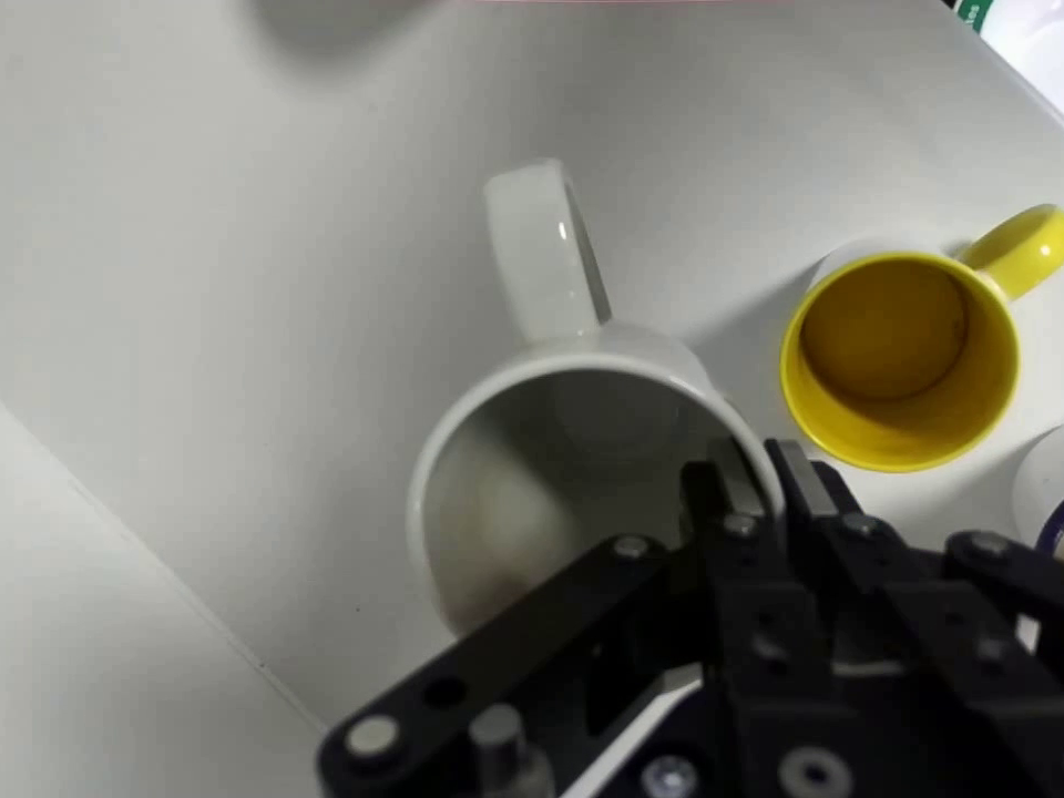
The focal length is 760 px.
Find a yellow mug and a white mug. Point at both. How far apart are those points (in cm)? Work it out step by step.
Yellow mug: pixel (900, 350), depth ≈ 35.1 cm
White mug: pixel (555, 450), depth ≈ 21.7 cm
Difference across the image ≈ 15.5 cm
Depth difference = 35.1 − 21.7 = 13.4 cm
Straight-line distance = √(difference across the image² + depth difference²) = √(15.5² + 13.4²) = 20.5 cm
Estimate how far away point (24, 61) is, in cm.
45.8
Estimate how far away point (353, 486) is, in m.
0.474
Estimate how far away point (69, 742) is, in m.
0.454
